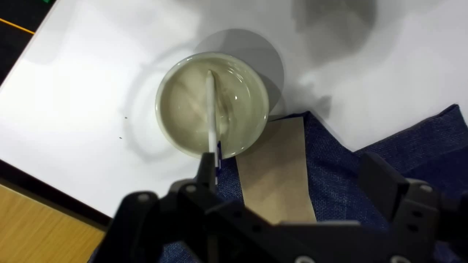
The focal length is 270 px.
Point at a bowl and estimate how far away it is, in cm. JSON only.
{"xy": [242, 107], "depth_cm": 33.8}
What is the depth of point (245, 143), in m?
0.335
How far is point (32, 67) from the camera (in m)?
0.315
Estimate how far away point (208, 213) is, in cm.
9.3
